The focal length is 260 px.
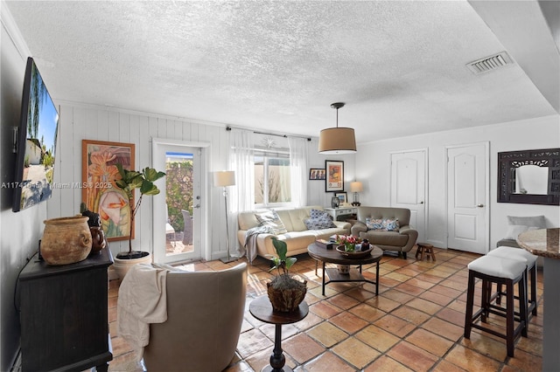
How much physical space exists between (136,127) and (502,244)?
5932mm

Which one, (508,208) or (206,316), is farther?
(508,208)

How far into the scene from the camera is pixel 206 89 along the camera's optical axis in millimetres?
2945

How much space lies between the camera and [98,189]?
357 centimetres

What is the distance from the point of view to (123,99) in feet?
10.7

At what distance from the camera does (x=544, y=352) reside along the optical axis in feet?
5.44

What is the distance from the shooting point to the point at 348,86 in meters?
2.82

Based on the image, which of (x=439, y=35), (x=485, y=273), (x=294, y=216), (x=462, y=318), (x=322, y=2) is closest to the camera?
(x=322, y=2)

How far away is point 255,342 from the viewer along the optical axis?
227 cm

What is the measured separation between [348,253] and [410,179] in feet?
11.9

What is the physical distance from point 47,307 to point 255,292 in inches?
85.1

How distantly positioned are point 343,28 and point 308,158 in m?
4.31

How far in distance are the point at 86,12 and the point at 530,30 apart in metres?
2.66

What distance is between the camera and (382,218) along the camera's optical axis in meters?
5.43

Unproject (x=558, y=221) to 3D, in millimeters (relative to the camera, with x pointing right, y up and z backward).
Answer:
(4361, -555, -4066)

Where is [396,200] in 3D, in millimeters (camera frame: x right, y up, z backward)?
(2780, -344, -6184)

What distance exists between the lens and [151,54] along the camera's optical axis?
2.13 metres

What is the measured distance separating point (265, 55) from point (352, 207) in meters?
4.82

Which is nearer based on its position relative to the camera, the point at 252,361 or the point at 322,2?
the point at 322,2

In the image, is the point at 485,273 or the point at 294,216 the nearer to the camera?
the point at 485,273

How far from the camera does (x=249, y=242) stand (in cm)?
445

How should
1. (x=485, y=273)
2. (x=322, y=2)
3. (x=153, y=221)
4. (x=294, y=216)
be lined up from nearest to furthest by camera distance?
(x=322, y=2) < (x=485, y=273) < (x=153, y=221) < (x=294, y=216)

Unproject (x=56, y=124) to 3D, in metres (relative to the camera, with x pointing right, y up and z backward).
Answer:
(-2.01, 0.55, -2.33)
